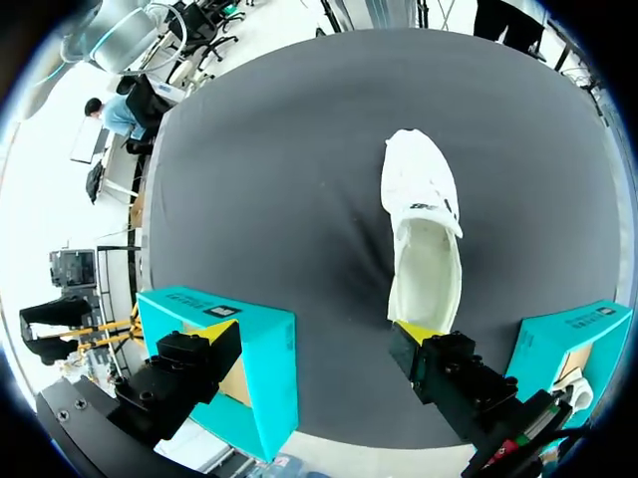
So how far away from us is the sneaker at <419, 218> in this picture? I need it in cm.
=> around 14.6 cm
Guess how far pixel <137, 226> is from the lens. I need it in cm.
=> around 187.6 cm
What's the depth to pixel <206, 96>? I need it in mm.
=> around 473 mm
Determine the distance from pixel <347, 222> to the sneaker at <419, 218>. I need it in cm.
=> around 18.0 cm
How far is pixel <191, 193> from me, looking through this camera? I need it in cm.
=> around 46.3 cm
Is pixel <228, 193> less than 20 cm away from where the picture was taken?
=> no
